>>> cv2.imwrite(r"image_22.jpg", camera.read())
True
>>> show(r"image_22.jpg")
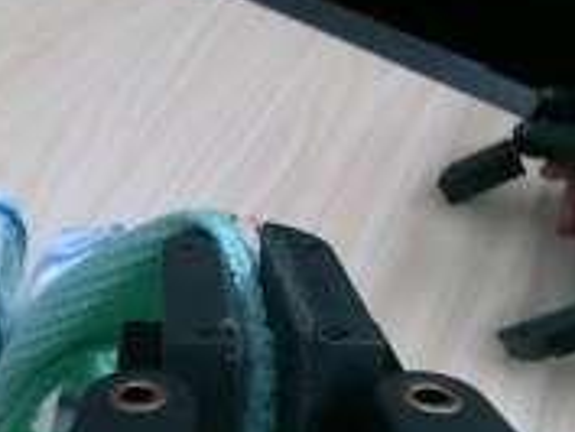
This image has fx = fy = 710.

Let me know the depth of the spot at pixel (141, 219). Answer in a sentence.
The spot at pixel (141, 219) is at a depth of 0.330 metres.
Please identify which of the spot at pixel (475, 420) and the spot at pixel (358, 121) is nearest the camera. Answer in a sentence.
Out of the spot at pixel (475, 420) and the spot at pixel (358, 121), closest to the camera is the spot at pixel (475, 420).
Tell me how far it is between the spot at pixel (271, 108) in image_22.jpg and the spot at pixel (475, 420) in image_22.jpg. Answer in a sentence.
In the real scene, the spot at pixel (271, 108) in image_22.jpg and the spot at pixel (475, 420) in image_22.jpg are separated by 0.347 metres, point to point.
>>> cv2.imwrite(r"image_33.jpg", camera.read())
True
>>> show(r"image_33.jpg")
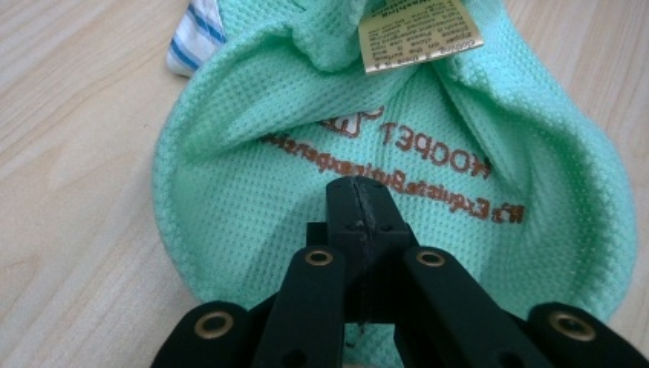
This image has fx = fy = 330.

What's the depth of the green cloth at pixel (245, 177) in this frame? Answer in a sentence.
The green cloth at pixel (245, 177) lies at roughly 0.097 metres from the camera.
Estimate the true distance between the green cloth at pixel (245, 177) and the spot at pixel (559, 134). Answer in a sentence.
As the crow flies, the green cloth at pixel (245, 177) to the spot at pixel (559, 134) is 0.089 metres.
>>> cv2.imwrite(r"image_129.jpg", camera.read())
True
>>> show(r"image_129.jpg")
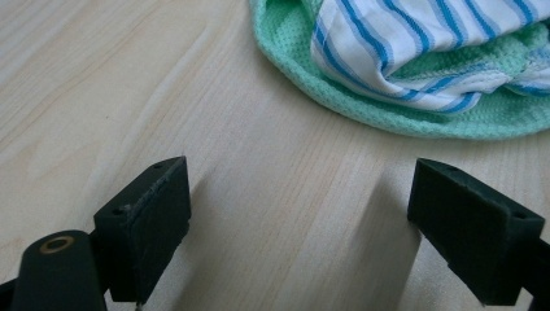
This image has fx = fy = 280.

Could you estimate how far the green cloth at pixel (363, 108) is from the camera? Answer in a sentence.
Looking through the camera, the green cloth at pixel (363, 108) is about 0.111 metres away.
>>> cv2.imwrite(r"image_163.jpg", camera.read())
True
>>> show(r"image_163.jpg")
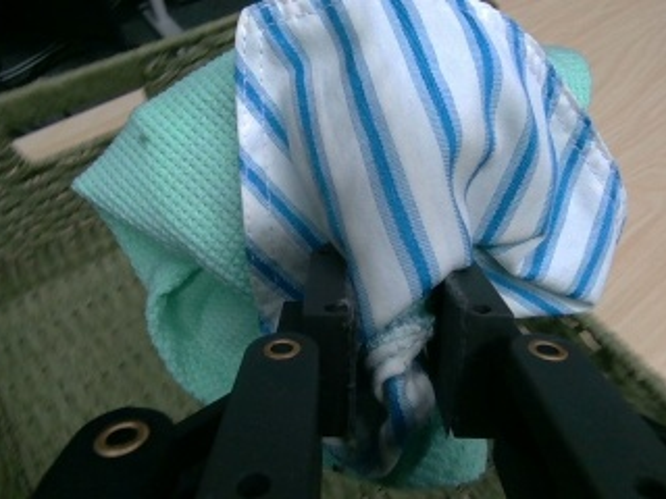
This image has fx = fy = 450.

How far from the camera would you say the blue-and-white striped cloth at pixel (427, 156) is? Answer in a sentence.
The camera is separated from the blue-and-white striped cloth at pixel (427, 156) by 0.085 metres.
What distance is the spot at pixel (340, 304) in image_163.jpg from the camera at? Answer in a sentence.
Along the camera's viewing axis, the spot at pixel (340, 304) in image_163.jpg is 0.078 metres out.
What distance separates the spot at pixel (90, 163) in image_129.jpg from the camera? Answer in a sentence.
From the lens, the spot at pixel (90, 163) in image_129.jpg is about 0.109 metres away.
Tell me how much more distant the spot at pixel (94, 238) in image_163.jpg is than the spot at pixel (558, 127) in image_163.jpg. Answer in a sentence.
How much farther the spot at pixel (94, 238) in image_163.jpg is than the spot at pixel (558, 127) in image_163.jpg from the camera: 0.234 metres.
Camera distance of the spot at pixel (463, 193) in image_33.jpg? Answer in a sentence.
The camera sees the spot at pixel (463, 193) in image_33.jpg at a depth of 0.100 metres.
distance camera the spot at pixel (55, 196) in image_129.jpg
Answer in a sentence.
The range from the camera to the spot at pixel (55, 196) in image_129.jpg is 0.105 metres.
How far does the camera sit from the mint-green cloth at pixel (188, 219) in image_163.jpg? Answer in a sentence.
The distance between the lens and the mint-green cloth at pixel (188, 219) in image_163.jpg is 0.100 metres.
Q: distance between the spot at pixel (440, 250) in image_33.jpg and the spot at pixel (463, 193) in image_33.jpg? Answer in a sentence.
distance from the spot at pixel (440, 250) in image_33.jpg to the spot at pixel (463, 193) in image_33.jpg is roughly 0.033 metres
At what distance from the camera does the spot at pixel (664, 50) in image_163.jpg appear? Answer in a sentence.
Along the camera's viewing axis, the spot at pixel (664, 50) in image_163.jpg is 0.460 metres out.
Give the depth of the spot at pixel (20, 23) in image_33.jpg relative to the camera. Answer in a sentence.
The picture puts the spot at pixel (20, 23) in image_33.jpg at a depth of 0.130 metres.
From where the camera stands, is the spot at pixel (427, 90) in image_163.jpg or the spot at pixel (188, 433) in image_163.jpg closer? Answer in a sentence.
Between the spot at pixel (427, 90) in image_163.jpg and the spot at pixel (188, 433) in image_163.jpg, the one that comes first in depth is the spot at pixel (188, 433) in image_163.jpg.
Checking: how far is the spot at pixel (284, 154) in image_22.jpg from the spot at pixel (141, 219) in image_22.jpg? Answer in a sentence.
The spot at pixel (141, 219) in image_22.jpg lies at a distance from the spot at pixel (284, 154) in image_22.jpg of about 0.093 metres.
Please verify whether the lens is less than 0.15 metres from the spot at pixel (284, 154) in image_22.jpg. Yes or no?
No
